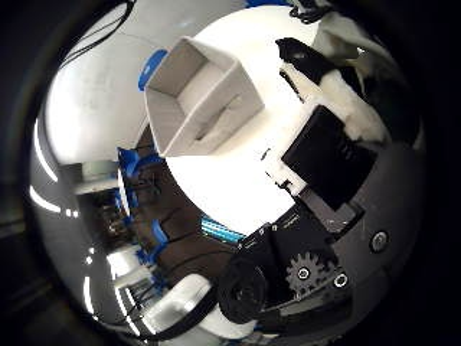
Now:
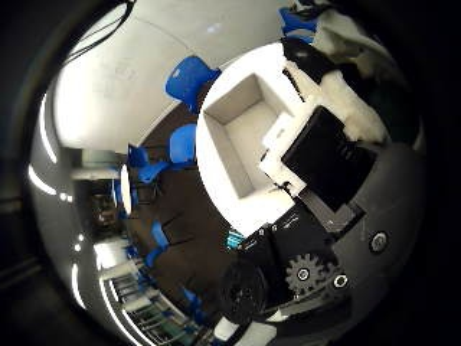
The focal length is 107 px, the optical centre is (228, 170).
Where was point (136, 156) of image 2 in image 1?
[126, 157]
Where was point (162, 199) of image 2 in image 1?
[159, 198]
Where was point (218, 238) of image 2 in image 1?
hidden
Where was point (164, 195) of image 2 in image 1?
[161, 193]
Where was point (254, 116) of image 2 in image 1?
[201, 78]
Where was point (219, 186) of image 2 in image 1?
[178, 162]
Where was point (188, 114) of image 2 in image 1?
hidden
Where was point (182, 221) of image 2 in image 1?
[180, 216]
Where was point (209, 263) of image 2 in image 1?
[212, 256]
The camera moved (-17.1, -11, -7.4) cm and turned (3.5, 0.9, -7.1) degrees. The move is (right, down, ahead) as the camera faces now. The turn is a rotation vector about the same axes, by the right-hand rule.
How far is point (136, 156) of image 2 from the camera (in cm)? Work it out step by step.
Same point in image 1: (126, 157)
Lens distortion: too large to triangulate
Depth by eye ≈ 135.7 cm
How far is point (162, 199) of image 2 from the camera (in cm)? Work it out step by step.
Same point in image 1: (159, 198)
Lens distortion: too large to triangulate
Depth by eye ≈ 229.3 cm
